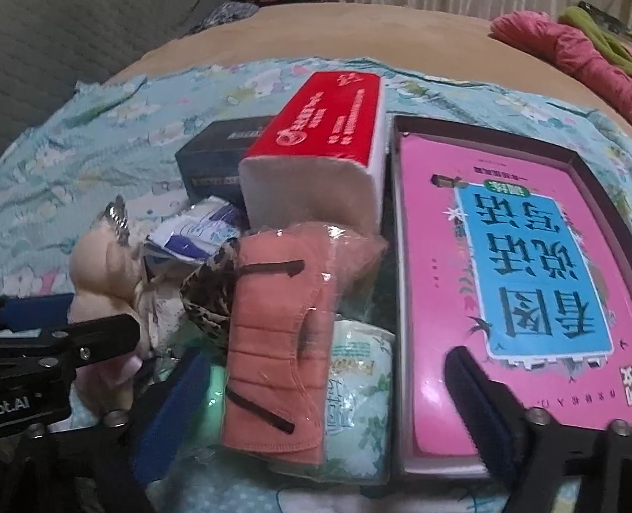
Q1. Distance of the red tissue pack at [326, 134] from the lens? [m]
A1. around 0.172 metres

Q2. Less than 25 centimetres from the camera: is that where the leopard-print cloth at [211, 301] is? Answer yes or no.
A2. yes

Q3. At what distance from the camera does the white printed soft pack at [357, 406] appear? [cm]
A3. around 12.9 centimetres

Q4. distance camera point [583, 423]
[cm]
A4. around 12.4 centimetres

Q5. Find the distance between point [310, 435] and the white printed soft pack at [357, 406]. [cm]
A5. around 3.1 centimetres

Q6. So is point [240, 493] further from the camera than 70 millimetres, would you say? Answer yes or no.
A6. yes

